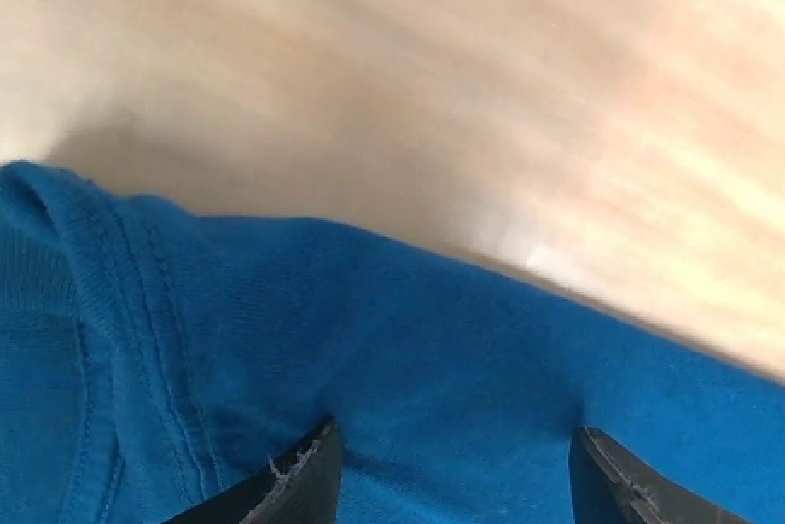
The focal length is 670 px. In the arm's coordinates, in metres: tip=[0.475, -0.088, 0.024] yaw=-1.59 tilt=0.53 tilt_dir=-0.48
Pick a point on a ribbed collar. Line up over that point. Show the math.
Ribbed collar: pixel (65, 284)
Going straight down, the gripper lands at: (450, 419)
Gap right in the picture ≈ -0.073 m
Gap up in the picture ≈ 0.040 m
Picture right, in the arm's axes = (cos(yaw), sin(yaw)) = (cos(-1.59), sin(-1.59)) = (-0.019, -1.000)
Picture up, in the arm's axes = (-sin(yaw), cos(yaw)) = (1.000, -0.019)
Move = gap right × picture right + gap up × picture up = -0.073 × (-0.019, -1.000) + 0.040 × (1.000, -0.019) = (0.041, 0.072) m
Target = tip + move = (0.475, -0.088) + (0.041, 0.072) = (0.516, -0.016) m
Length of the move = √(0.041² + 0.072²) = 0.083 m
Lined up already (within 0.02 m)? 0.083 ≥ 0.02, so no
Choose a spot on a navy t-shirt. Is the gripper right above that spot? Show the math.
Navy t-shirt: pixel (441, 335)
Going straight down, the gripper lands at: (450, 419)
Gap right in the picture ≈ -0.002 m
Gap up in the picture ≈ 0.022 m
Picture right, in the arm's axes = (cos(yaw), sin(yaw)) = (cos(-1.59), sin(-1.59)) = (-0.019, -1.000)
Picture up, in the arm's axes = (-sin(yaw), cos(yaw)) = (1.000, -0.019)
Move = gap right × picture right + gap up × picture up = -0.002 × (-0.019, -1.000) + 0.022 × (1.000, -0.019) = (0.022, 0.002) m
Target = tip + move = (0.475, -0.088) + (0.022, 0.002) = (0.497, -0.086) m
Length of the move = √(0.022² + 0.002²) = 0.022 m
Lined up (within 0.02 m)? 0.022 ≥ 0.02, so no
